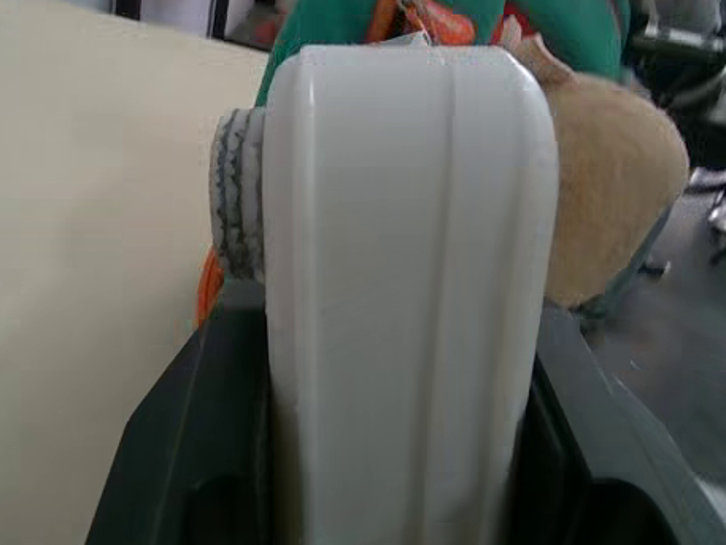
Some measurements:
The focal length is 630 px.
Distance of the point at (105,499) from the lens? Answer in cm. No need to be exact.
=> 6 cm or so.
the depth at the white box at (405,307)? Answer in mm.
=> The camera is 60 mm from the white box at (405,307).
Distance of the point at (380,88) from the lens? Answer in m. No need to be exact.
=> I'd estimate 0.06 m.
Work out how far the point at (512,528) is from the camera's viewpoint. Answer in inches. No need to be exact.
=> About 3 in.
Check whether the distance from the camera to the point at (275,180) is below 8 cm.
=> yep
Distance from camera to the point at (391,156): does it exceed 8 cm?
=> nope
